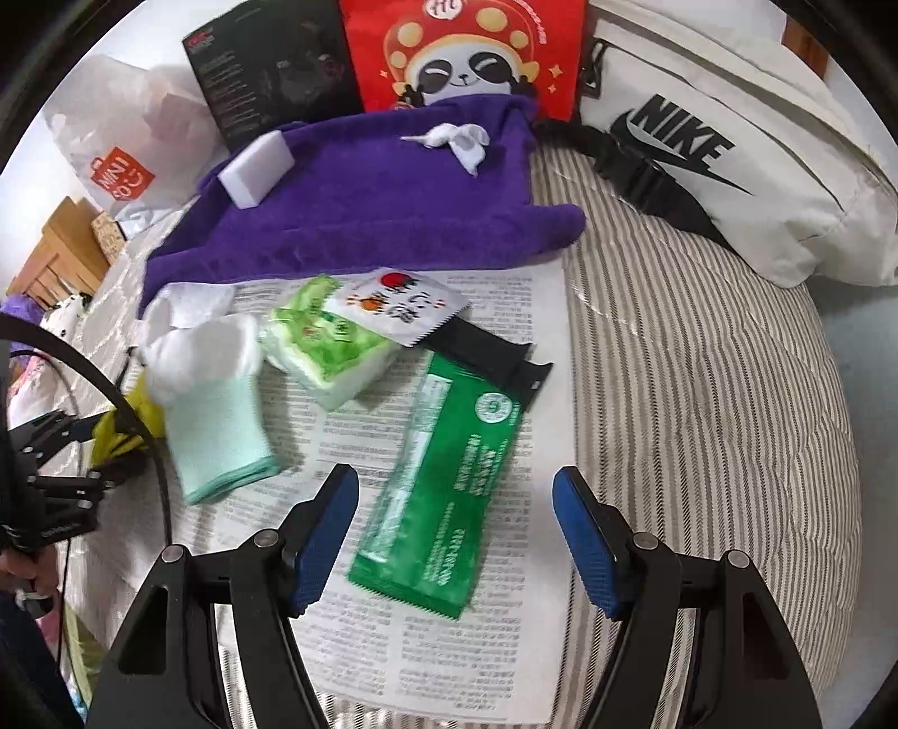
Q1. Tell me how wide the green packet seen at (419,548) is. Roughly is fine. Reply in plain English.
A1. For the green packet seen at (419,548), the width is 2 inches.

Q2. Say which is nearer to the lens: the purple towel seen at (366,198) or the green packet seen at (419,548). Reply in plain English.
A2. Between the purple towel seen at (366,198) and the green packet seen at (419,548), the one closer to the camera is the green packet.

